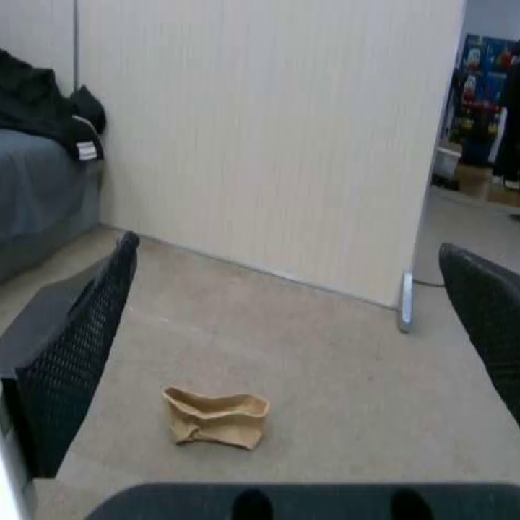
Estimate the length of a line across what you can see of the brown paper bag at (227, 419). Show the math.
Actual span ≈ 18.1 cm
Edges: (167, 414), (264, 423)
Span in the image = √((264 − 167)² + (423 − 414)²) = 97 px
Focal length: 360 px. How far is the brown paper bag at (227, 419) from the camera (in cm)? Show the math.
Depth = focal length × actual span / span in the image = 360 × 18.1 / 97 = 67.2 cm
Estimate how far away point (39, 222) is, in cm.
102.5
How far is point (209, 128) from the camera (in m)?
1.28
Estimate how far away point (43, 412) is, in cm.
7.5
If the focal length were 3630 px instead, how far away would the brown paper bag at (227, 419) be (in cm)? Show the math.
Depth = focal length × actual span / span in the image = 3630 × 18.1 / 97 = 677.4 cm
